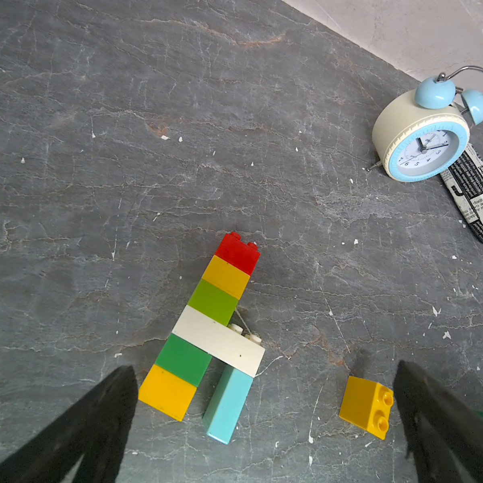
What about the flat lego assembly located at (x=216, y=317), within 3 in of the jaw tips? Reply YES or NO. NO
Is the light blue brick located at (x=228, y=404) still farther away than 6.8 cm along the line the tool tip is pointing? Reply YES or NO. NO
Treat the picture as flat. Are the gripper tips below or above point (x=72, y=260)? below
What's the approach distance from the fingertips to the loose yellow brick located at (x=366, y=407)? 6.3 cm
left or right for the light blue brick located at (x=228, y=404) left
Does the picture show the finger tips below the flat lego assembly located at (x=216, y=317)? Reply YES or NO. YES
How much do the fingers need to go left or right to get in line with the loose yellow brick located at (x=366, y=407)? right by 7.5 cm
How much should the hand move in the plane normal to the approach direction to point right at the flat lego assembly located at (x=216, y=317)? left by 3.5 cm; down by 4.9 cm
